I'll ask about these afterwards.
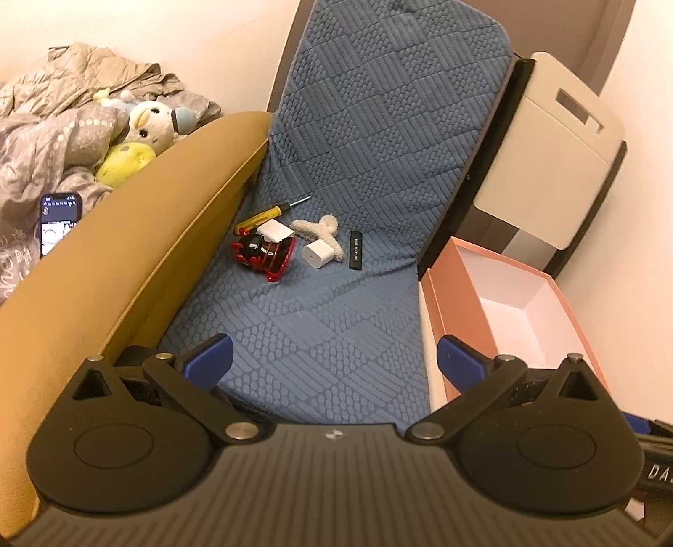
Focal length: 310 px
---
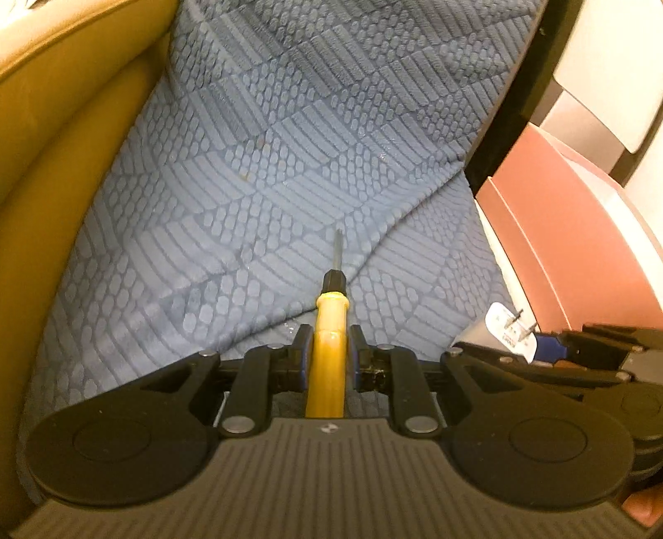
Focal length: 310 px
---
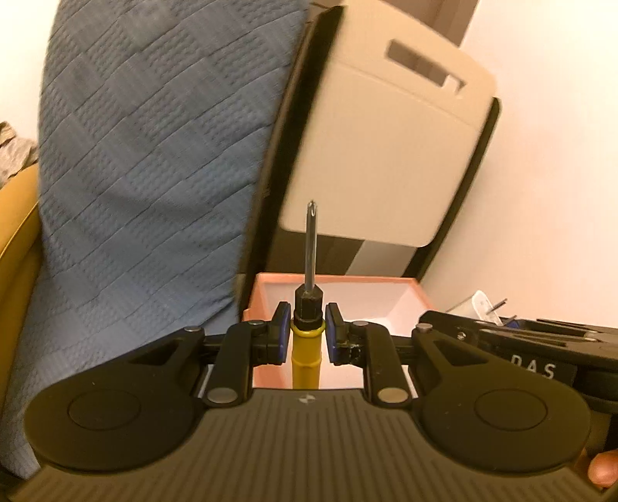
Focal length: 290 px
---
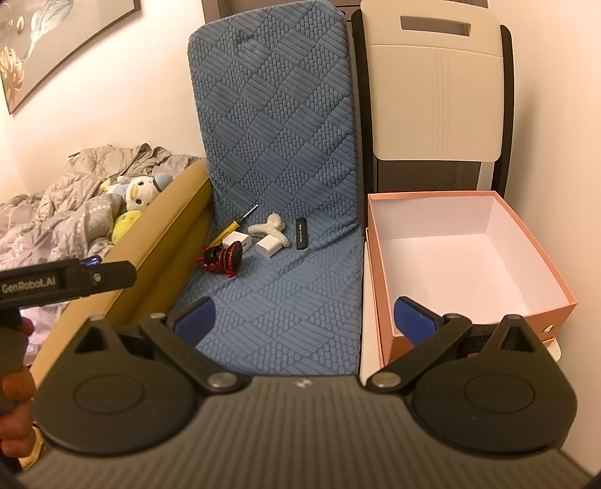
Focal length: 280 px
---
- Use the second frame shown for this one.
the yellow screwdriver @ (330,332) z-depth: 14.6 cm.
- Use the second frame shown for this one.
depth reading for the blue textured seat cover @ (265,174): 27.3 cm.
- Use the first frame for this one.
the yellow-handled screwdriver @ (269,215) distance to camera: 59.5 cm.
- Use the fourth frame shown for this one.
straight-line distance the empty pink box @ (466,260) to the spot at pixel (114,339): 59.6 cm.
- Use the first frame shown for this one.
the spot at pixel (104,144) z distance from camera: 43.6 cm.
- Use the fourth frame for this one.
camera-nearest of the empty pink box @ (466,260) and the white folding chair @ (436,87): The white folding chair.
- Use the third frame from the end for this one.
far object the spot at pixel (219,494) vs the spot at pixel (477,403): The spot at pixel (477,403).
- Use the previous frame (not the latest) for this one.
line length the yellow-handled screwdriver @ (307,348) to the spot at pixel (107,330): 41.8 cm.
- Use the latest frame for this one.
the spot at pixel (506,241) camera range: 46.5 cm.
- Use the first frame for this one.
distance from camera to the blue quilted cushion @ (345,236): 65.5 cm.
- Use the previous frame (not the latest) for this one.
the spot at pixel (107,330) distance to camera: 37.2 cm.
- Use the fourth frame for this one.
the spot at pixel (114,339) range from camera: 6.1 cm.
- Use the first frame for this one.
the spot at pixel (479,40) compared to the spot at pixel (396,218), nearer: The spot at pixel (479,40).
